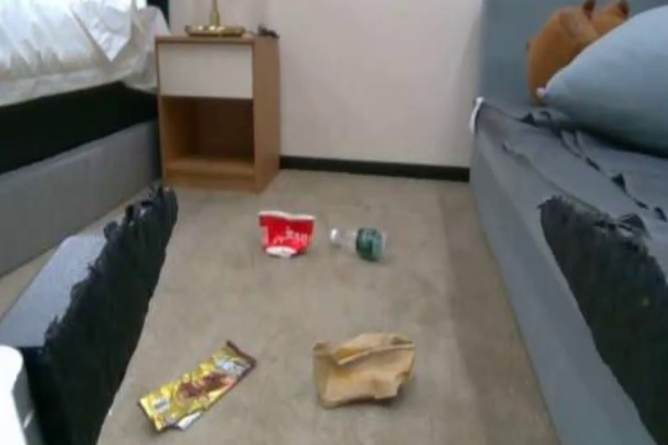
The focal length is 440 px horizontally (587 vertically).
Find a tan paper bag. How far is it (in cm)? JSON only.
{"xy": [365, 367], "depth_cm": 75.5}
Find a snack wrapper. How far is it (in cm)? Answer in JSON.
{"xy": [183, 398], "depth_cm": 73.5}
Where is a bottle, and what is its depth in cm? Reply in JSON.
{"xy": [365, 241], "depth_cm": 118.6}
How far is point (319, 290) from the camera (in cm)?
107.0
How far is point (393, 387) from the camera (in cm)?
73.3
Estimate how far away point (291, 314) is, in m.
0.977
